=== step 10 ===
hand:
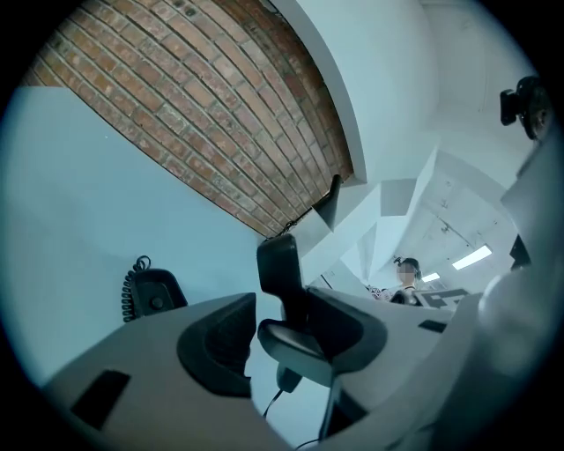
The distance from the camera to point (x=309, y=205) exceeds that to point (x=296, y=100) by 37.2 cm.
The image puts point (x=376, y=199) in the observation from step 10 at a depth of 73.3 cm.
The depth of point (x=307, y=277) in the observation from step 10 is 86.8 cm.
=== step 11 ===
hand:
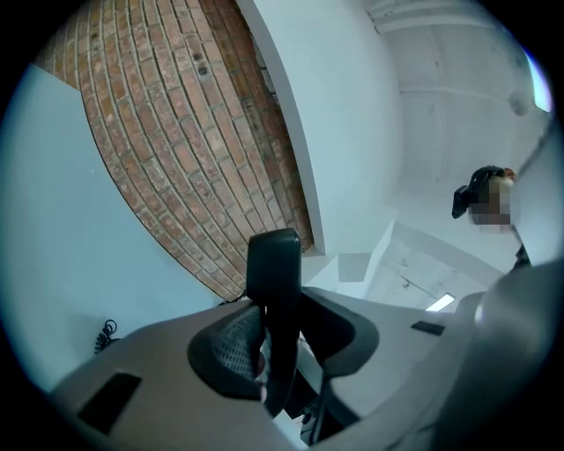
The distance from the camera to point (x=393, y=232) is 103.4 cm.
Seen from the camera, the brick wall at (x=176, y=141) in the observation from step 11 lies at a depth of 33.0 cm.
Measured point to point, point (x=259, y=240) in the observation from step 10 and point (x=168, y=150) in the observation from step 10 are 53.3 cm apart.
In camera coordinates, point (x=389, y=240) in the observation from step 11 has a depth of 103.8 cm.
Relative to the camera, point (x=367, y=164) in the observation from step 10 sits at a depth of 58.9 cm.
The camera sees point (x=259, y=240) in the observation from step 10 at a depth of 65.1 cm.
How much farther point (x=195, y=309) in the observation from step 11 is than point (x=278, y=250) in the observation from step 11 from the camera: 29.5 cm.
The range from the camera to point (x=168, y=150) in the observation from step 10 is 32.9 cm.
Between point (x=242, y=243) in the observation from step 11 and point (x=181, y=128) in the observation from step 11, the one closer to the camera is point (x=181, y=128) in the observation from step 11.
